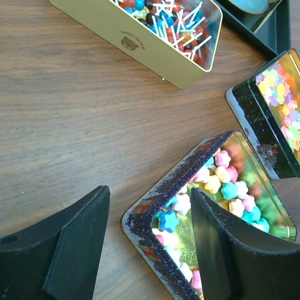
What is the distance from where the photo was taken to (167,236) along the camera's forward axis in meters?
0.26

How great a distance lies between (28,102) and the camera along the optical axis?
0.737 feet

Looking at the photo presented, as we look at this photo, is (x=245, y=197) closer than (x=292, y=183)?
Yes

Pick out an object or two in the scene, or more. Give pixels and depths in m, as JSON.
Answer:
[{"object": "star-candy tin", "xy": [147, 221], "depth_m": 0.205}]

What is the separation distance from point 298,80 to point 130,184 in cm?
38.5

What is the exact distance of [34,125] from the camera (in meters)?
0.22

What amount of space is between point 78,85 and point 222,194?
0.22 metres

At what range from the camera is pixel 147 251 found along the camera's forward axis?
227 mm

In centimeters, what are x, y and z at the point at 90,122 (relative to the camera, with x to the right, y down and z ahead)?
(-6.0, -2.8, 25.1)

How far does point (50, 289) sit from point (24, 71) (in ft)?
0.70

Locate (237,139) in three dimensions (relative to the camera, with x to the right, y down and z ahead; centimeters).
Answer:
(10.9, -1.4, 29.5)

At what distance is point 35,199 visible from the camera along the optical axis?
0.693ft

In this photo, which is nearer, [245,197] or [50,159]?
[50,159]

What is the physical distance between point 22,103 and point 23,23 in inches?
3.18

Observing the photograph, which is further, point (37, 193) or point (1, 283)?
point (37, 193)

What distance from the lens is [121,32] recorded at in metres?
0.26

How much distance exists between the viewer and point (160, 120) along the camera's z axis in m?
0.30

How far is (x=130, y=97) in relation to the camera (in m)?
0.28
